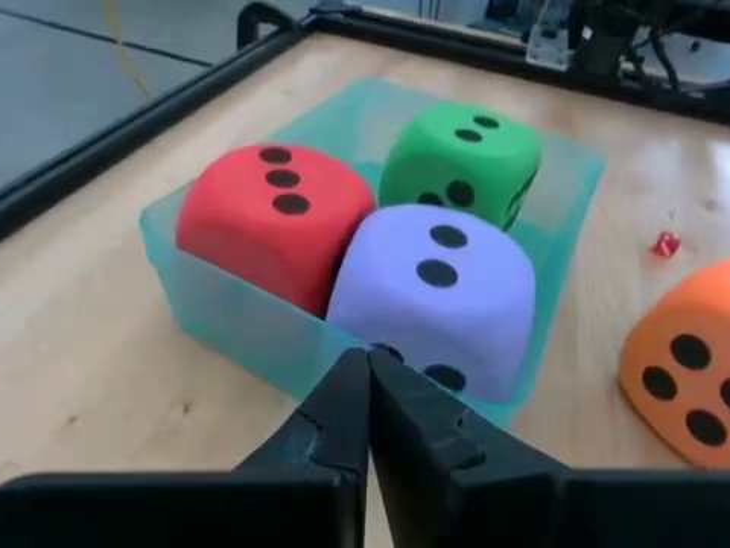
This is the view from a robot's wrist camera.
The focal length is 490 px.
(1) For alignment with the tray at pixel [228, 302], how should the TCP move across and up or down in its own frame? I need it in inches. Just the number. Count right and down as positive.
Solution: -2.0, 1.2
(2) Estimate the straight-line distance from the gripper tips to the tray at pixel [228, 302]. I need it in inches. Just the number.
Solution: 4.9
